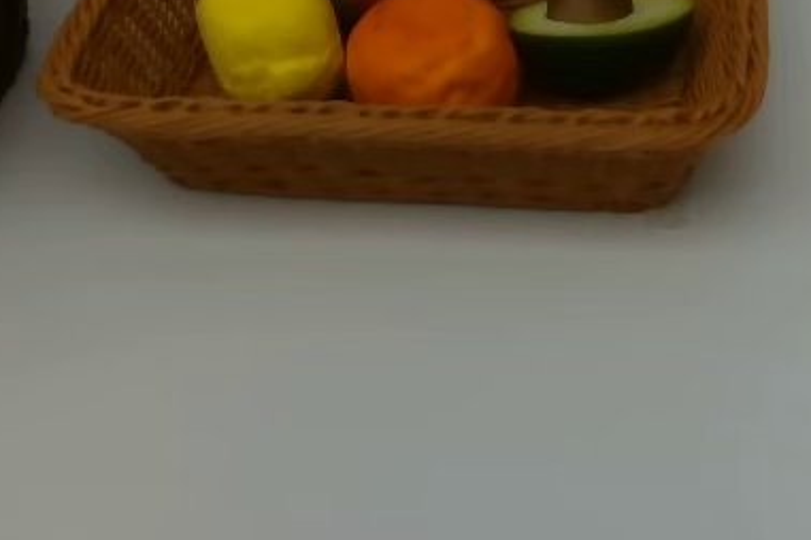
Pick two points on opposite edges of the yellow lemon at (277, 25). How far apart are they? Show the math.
Real size ~ 5.9 cm
Edge pixels: (199, 25), (337, 25)
Size in pixels = 337 - 199 = 138 px
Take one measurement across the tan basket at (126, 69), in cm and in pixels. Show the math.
Real size ~ 29.4 cm
Edge pixels: (61, 31), (768, 46)
Size in pixels = sqrt((768 - 61)**2 + (46 - 31)**2) = 707 px
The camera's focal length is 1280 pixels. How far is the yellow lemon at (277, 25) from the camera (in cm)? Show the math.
Depth = focal length * real size / size in pixels = 1280 * 5.9 / 138 = 54.7 cm
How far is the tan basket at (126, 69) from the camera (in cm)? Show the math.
Depth = focal length * real size / size in pixels = 1280 * 29.4 / 707 = 53.2 cm
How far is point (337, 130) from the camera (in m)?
0.51
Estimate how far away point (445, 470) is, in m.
0.47
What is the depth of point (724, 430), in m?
0.48
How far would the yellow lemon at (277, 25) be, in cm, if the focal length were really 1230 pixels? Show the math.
Depth = focal length * real size / size in pixels = 1230 * 5.9 / 138 = 52.6 cm
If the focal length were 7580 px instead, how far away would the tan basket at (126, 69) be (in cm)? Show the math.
Depth = focal length * real size / size in pixels = 7580 * 29.4 / 707 = 315.2 cm
